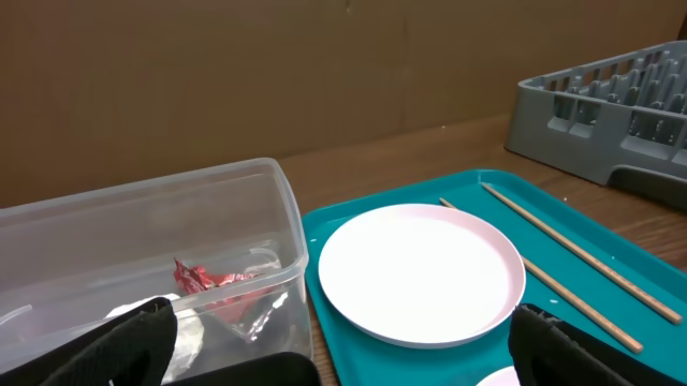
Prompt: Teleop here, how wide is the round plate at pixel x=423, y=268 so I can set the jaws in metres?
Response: About 0.181 metres.

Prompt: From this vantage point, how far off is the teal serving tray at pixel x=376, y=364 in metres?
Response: About 0.265 metres.

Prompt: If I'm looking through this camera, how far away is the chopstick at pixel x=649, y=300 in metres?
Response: About 0.285 metres.

